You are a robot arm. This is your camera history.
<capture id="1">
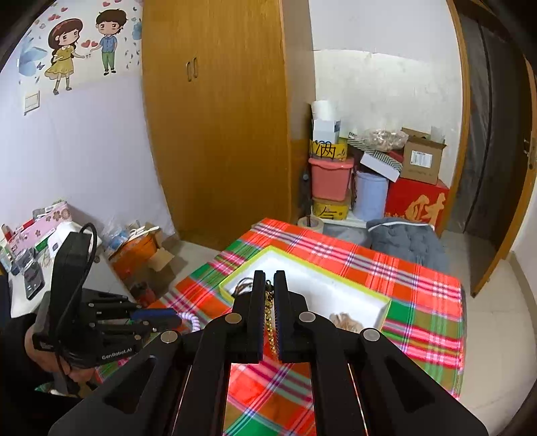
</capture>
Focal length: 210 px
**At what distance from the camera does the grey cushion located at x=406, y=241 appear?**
76.0 centimetres

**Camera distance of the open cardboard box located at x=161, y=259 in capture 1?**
89.9 centimetres

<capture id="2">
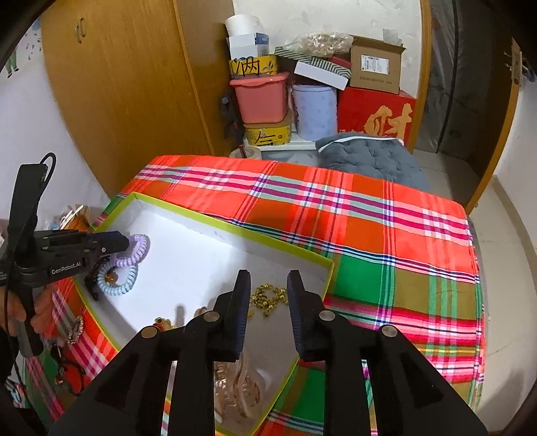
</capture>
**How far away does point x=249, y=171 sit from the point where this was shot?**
28.7 centimetres

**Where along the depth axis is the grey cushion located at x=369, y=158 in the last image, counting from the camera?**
62.4 centimetres

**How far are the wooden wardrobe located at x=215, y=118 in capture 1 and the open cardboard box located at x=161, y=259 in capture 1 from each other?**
70.1 centimetres

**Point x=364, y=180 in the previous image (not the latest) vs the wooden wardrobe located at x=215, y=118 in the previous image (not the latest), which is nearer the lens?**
The wooden wardrobe located at x=215, y=118 in the previous image (not the latest)

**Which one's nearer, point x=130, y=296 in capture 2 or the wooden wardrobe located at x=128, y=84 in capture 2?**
Point x=130, y=296 in capture 2

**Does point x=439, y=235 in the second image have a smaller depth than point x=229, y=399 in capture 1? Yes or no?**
Yes

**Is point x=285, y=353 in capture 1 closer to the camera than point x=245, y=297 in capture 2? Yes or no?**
Yes

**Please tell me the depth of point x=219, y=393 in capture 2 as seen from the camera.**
9.1 centimetres

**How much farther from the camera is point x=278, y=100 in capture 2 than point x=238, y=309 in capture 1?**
63.2 centimetres

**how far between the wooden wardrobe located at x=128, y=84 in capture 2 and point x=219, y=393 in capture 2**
81.1 centimetres

